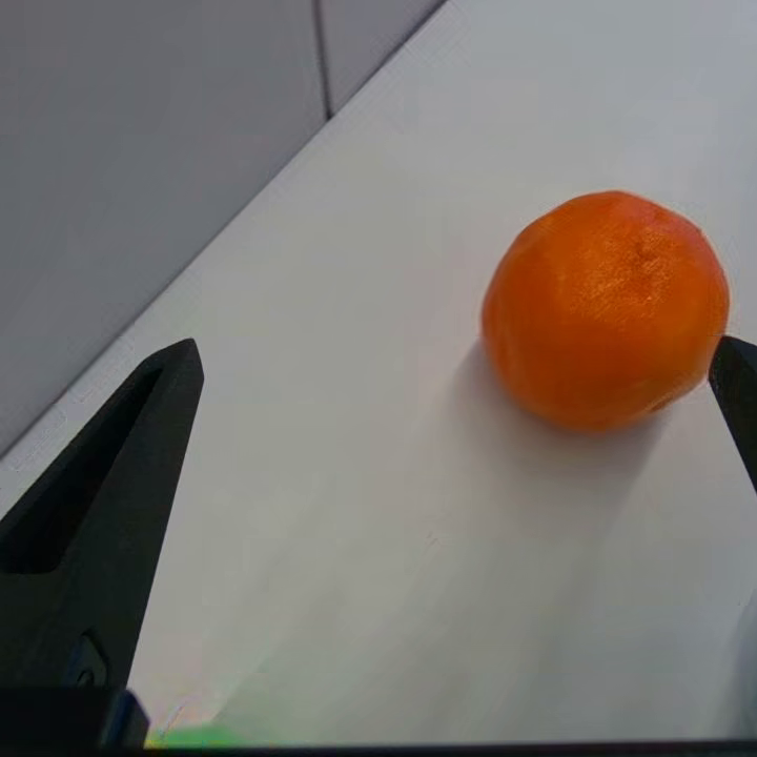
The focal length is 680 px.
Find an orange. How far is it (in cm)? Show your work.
Position in the image: (605, 308)
Edge pixels: (495, 376), (711, 247)
Span in the image = √((711 − 495)² + (376 − 247)²) = 252 px
True span ≈ 7.6 cm
Depth = focal length × true span ÷ span in the image = 680 × 7.6 ÷ 252 = 20.5 cm
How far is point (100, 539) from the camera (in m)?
0.08
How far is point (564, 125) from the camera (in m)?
0.32
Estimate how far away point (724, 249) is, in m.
0.28
